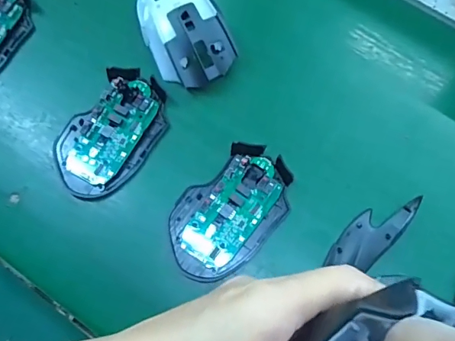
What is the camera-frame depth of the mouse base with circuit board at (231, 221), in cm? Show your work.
Edges: (282, 159), (177, 265)
Physical size across the line of sight: about 11.9 cm
Size in the image = sqrt((282 - 177)^2 + (265 - 159)^2) = 149 px
Focal length: about 430 px
Depth = focal length * physical size / size in the image = 430 * 11.9 / 149 = 34.3 cm
